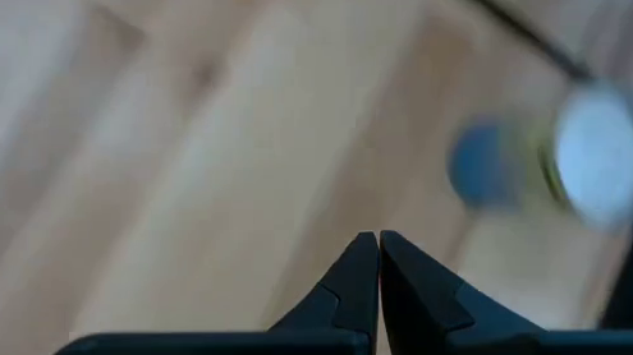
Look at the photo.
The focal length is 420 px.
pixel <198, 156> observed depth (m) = 0.245
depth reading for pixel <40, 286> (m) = 0.226
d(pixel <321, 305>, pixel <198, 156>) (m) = 0.194
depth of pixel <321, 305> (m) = 0.067
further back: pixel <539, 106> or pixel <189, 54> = pixel <539, 106>
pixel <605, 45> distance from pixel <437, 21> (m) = 0.146
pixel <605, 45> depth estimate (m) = 0.311
